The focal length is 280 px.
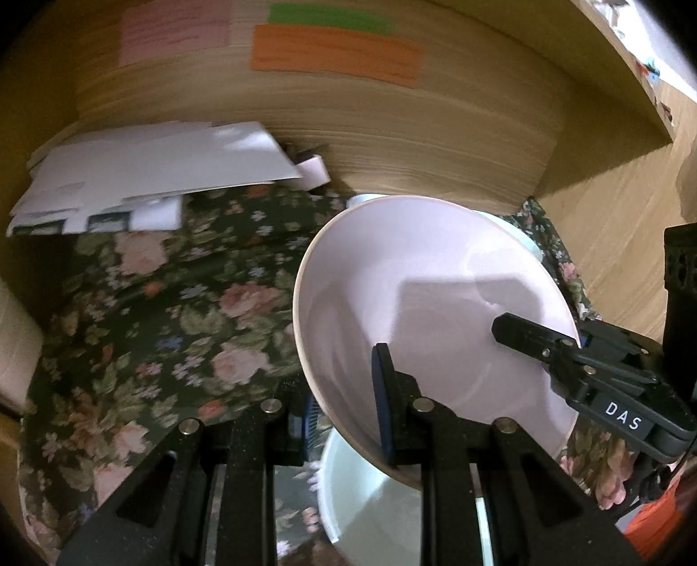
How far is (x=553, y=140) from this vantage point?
35.2 cm

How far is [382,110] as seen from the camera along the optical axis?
0.998 feet

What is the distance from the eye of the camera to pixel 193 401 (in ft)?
0.588

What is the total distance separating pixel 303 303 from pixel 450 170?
38.9 cm

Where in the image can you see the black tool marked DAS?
[617,397]

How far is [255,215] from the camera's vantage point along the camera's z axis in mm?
249

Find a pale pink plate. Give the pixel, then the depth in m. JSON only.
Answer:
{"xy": [429, 303], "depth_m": 0.161}

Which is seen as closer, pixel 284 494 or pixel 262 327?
pixel 284 494

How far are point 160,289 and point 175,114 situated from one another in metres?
0.218

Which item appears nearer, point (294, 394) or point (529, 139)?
point (294, 394)

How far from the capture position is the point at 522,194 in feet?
1.454

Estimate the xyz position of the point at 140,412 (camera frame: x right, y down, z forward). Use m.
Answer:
(-0.171, 0.107, 0.157)

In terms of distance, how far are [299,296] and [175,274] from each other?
228 mm

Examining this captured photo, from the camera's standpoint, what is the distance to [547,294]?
0.454 feet

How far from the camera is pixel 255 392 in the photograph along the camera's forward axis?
19.9 cm

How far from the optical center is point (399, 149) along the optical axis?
35.3 cm

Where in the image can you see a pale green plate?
(384, 522)

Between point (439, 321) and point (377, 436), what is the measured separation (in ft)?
0.289

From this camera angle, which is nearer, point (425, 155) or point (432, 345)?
point (432, 345)

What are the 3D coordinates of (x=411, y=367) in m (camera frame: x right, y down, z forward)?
(0.034, 0.046, 0.142)
